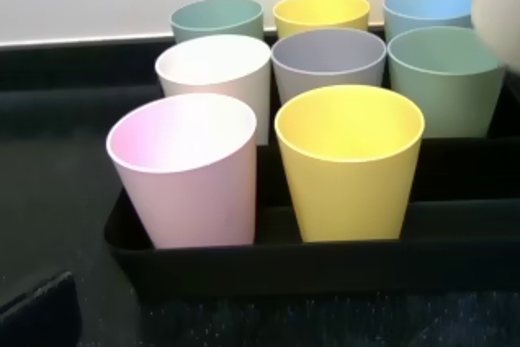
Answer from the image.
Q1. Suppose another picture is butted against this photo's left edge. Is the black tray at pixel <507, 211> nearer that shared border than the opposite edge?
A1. no

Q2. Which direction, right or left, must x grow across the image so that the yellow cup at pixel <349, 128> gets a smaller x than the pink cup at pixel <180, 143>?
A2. left

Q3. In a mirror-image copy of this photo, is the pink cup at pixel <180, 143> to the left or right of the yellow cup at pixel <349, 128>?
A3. right

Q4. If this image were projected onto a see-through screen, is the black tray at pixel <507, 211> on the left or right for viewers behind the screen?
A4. left

